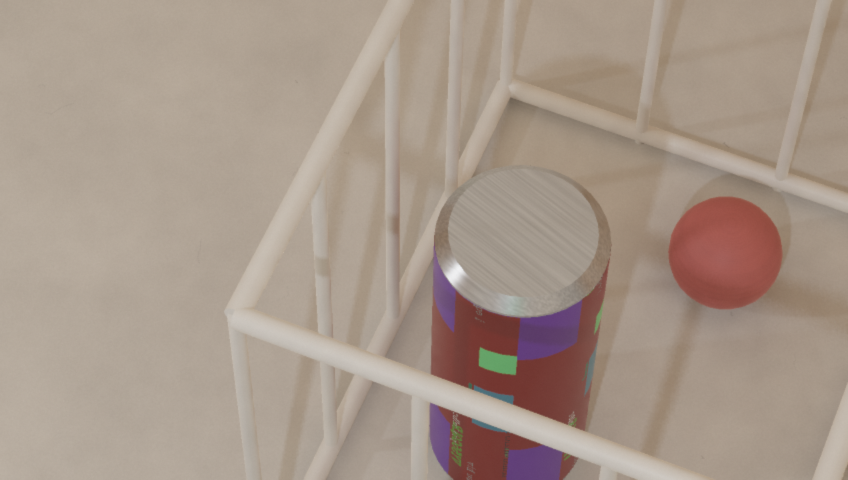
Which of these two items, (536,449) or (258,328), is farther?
(536,449)

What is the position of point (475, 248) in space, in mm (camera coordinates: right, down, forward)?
(15, 3, 721)

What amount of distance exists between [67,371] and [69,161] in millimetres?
88

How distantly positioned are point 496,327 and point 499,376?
30 mm

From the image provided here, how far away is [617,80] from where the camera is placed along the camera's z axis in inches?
36.12

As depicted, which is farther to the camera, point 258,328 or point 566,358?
point 566,358

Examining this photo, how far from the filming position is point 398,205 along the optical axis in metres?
0.792

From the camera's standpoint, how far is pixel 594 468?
832 mm

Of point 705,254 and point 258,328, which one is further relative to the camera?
point 705,254

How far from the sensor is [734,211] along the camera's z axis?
2.759 ft

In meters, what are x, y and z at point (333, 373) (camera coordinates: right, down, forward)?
(-0.029, 0.043, 0.785)

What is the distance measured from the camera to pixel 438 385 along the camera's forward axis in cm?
64.0

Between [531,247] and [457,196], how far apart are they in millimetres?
29

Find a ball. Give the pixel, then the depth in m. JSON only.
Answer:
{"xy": [725, 252], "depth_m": 0.835}

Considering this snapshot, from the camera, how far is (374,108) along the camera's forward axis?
0.910m

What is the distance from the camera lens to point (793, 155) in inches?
35.45

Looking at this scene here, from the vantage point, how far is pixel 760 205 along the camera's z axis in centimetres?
88.9

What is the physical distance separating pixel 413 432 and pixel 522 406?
104mm
